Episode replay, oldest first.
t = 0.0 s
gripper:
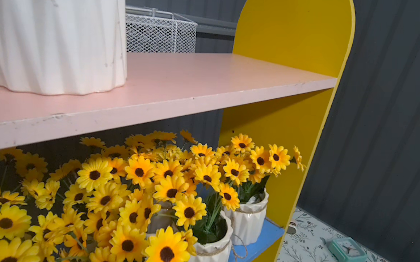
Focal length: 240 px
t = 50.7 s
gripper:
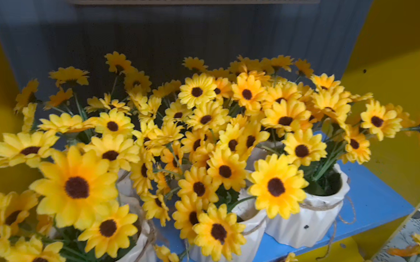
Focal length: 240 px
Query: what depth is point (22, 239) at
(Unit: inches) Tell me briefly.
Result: 4.9 inches, roughly.
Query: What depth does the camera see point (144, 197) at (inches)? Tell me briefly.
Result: Point (144, 197) sits about 7.9 inches away.
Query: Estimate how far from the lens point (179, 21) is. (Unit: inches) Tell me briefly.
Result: That's 18.9 inches.
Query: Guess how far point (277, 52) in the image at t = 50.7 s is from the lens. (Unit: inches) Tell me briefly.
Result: Roughly 24.3 inches from the viewpoint.
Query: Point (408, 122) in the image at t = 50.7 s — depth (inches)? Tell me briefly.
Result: The camera is 9.8 inches from point (408, 122) in the image at t = 50.7 s.
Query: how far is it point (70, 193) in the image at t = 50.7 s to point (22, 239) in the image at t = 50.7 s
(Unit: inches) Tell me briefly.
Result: The distance is about 2.0 inches.
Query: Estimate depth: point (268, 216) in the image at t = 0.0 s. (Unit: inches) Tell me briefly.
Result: Around 18.6 inches.
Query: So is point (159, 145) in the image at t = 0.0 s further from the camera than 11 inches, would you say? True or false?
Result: True
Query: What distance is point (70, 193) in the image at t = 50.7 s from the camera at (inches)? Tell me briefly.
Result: Somewhere near 4.3 inches.
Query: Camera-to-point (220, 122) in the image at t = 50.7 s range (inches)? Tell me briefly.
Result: About 8.9 inches from the camera.
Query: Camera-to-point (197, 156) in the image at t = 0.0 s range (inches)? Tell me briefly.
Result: Its depth is about 13.5 inches.
